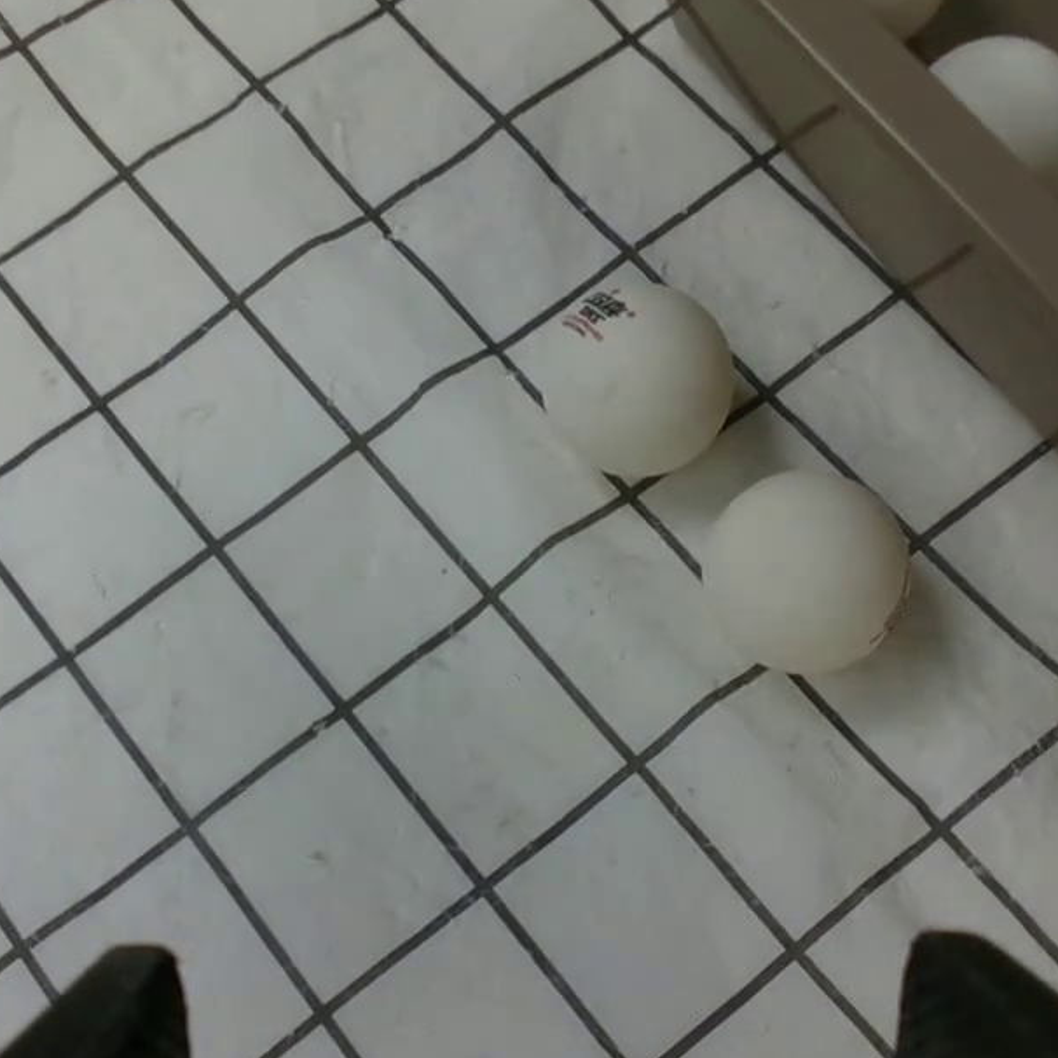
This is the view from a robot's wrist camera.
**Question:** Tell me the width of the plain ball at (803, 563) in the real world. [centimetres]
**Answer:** 3.9

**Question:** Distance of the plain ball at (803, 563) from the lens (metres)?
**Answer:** 0.300

